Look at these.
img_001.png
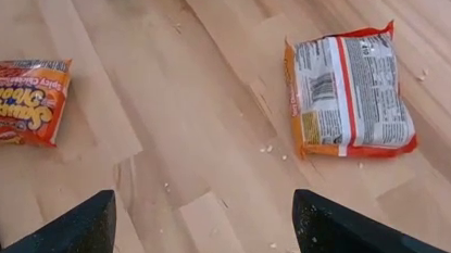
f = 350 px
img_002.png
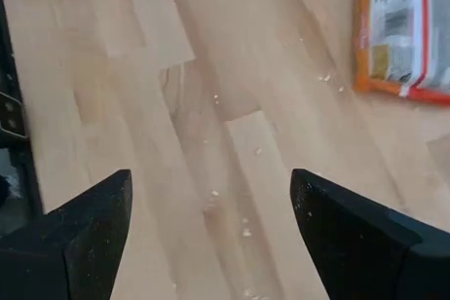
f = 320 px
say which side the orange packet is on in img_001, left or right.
left

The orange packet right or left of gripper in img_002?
right

